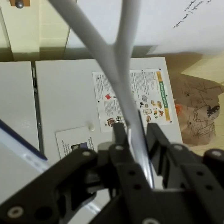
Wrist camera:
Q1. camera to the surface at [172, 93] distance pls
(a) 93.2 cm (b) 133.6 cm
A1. (a) 93.2 cm

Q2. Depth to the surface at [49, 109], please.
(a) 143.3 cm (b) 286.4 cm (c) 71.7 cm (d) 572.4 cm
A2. (c) 71.7 cm

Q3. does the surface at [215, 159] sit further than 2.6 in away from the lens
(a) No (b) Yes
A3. (b) Yes

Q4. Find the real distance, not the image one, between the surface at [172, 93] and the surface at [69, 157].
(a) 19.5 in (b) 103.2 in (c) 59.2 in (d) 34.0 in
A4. (d) 34.0 in

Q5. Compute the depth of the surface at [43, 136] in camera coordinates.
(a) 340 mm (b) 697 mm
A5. (b) 697 mm

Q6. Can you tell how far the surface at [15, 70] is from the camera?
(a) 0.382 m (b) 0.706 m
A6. (b) 0.706 m

